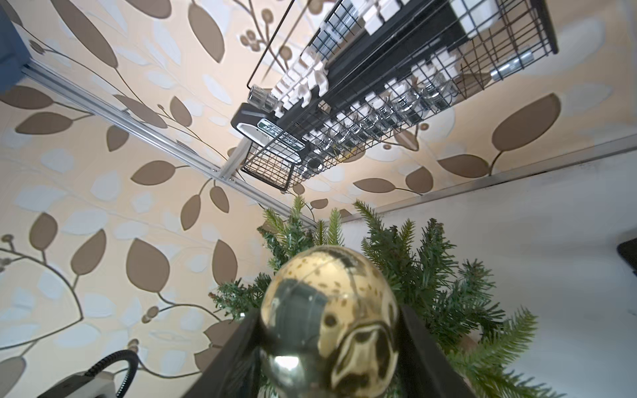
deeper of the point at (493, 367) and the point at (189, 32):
the point at (189, 32)
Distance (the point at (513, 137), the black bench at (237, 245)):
not in the image
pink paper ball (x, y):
not in this picture
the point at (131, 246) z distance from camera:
64.7cm
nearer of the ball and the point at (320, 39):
the ball
